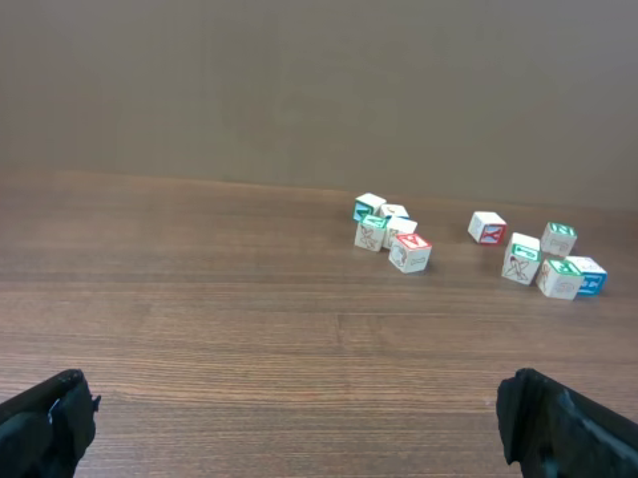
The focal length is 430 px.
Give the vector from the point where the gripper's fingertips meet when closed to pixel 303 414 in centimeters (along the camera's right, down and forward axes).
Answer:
(-0.6, 8.5, 19.6)

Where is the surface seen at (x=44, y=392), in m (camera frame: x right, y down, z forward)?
(-0.052, 0.029, 0.079)

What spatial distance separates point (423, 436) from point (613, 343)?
0.770 feet

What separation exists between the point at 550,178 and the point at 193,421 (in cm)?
61.0

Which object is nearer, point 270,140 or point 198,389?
point 198,389

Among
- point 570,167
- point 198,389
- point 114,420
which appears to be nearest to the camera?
point 114,420

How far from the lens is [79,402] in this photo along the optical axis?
8.9 centimetres

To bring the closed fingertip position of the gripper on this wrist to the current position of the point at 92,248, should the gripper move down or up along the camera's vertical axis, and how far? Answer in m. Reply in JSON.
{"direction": "up", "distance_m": 0.024}

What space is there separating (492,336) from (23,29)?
596mm

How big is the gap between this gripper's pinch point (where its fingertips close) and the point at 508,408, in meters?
0.047

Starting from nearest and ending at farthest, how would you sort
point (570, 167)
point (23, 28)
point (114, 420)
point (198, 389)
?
point (114, 420)
point (198, 389)
point (23, 28)
point (570, 167)

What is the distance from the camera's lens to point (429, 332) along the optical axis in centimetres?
38.2

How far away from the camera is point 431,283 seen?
44.8 cm

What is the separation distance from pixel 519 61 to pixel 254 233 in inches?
15.93

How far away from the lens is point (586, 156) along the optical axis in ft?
2.110

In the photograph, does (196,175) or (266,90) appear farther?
(196,175)

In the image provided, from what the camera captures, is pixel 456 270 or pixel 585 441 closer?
pixel 585 441

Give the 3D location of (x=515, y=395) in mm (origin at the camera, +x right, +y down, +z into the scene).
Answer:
(43, 35, 96)

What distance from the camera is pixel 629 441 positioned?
0.214ft

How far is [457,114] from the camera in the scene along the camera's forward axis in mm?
590

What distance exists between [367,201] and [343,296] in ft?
0.534

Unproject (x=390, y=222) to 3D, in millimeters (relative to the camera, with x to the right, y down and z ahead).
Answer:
(80, -19, 491)

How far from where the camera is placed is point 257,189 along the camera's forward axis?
0.596 m

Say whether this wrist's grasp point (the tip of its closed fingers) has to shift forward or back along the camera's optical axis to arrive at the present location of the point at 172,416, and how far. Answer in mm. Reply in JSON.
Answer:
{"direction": "forward", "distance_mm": 181}

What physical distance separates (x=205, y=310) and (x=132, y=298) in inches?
2.57

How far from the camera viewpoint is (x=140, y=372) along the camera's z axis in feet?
0.989

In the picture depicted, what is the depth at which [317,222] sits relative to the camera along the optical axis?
1.746ft
